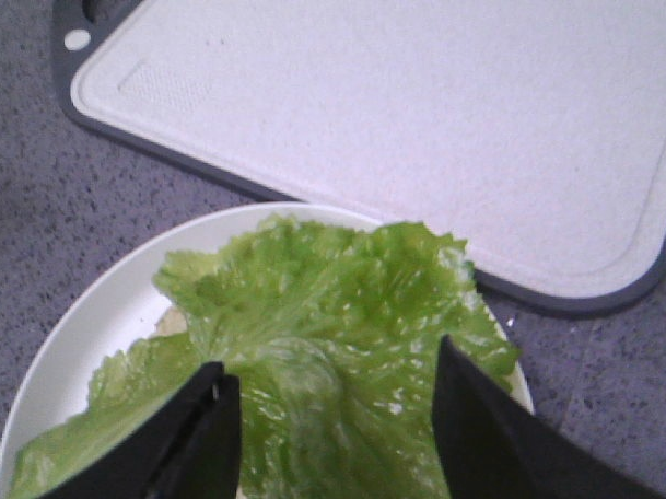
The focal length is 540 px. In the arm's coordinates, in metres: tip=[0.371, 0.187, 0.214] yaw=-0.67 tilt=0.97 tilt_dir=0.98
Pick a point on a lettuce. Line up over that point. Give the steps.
Lettuce: pixel (326, 361)
Where the gripper would land: (356, 457)
Error right in the image ≈ -0.008 m
Error up in the image ≈ 0.027 m
Image right, in the arm's axes = (cos(yaw), sin(yaw)) = (cos(-0.67), sin(-0.67)) = (0.784, -0.621)
Image up, in the arm's axes = (-sin(yaw), cos(yaw)) = (0.621, 0.784)
Move = error right × image right + error up × image up = -0.008 × (0.784, -0.621) + 0.027 × (0.621, 0.784) = (0.010, 0.026) m
Target = tip + move = (0.371, 0.187) + (0.010, 0.026) = (0.381, 0.213) m
Length of the move = √(0.010² + 0.026²) = 0.028 m
Lined up before moving (within 0.02 m)? 0.028 ≥ 0.02, so no
